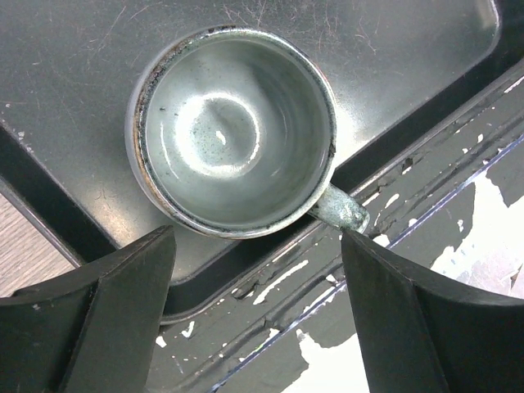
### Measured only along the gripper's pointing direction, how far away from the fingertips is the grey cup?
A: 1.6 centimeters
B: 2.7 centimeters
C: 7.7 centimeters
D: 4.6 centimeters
C

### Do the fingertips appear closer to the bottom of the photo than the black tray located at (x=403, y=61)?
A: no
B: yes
B

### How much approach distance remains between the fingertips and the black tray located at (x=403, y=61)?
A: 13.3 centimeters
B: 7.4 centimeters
A

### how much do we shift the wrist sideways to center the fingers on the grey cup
left by 1.6 centimeters

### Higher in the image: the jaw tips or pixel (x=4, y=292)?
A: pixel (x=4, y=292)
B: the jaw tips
B

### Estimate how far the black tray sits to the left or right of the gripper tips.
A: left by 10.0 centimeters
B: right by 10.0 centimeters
B

